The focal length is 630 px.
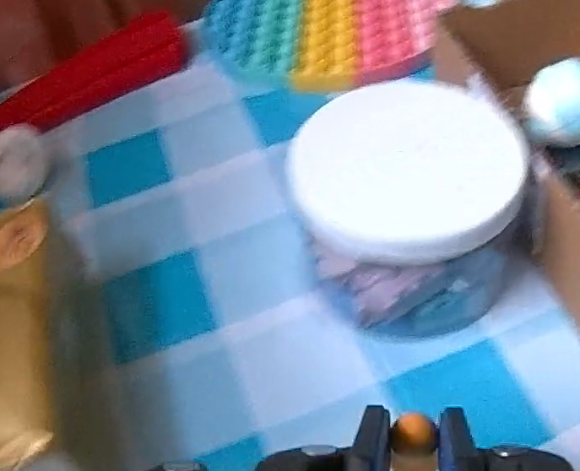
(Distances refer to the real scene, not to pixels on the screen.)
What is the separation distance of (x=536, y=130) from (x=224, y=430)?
21.8 centimetres

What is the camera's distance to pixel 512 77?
37.2cm

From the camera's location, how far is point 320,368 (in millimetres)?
274

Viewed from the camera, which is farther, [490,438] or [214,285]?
[214,285]

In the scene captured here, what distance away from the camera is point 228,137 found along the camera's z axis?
1.283 ft

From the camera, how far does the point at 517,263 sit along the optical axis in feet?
0.969

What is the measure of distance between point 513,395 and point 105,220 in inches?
9.48

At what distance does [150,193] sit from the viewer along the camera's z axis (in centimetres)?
36.6

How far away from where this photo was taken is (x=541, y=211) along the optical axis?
264 mm

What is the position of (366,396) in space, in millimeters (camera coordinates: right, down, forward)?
(32, 68, 261)

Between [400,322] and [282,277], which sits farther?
[282,277]

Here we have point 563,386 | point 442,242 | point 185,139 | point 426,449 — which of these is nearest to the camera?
point 426,449

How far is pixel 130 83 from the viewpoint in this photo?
17.21 inches

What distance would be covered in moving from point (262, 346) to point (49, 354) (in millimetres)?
99

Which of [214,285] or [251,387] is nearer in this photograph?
[251,387]

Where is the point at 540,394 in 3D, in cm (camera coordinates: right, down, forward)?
(10.5, 6.8, 24.7)

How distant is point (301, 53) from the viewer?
1.399 ft

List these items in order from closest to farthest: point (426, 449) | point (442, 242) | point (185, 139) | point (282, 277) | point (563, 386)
point (426, 449), point (442, 242), point (563, 386), point (282, 277), point (185, 139)

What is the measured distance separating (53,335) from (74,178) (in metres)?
0.169

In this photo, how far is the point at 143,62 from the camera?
43.8 centimetres

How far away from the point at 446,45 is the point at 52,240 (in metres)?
0.221

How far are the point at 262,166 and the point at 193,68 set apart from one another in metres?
0.128

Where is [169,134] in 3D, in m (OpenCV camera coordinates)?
(-0.079, -0.065, 0.401)
